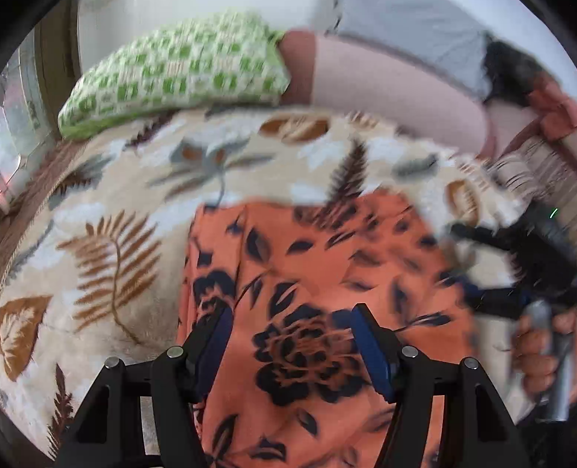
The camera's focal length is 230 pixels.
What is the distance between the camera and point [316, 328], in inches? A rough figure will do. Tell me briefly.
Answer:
The range from the camera to point [316, 328] is 5 in.
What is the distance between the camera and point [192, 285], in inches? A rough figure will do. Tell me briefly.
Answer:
The range from the camera to point [192, 285] is 5 in.
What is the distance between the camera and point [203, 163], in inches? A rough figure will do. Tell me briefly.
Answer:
The range from the camera to point [203, 163] is 12 in.
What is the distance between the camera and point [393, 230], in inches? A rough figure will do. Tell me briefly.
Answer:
The range from the camera to point [393, 230] is 7 in.
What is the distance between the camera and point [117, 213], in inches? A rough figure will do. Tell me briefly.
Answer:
The range from the camera to point [117, 213] is 9 in.
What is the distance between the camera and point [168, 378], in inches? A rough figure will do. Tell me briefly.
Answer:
The range from the camera to point [168, 378] is 2 in.
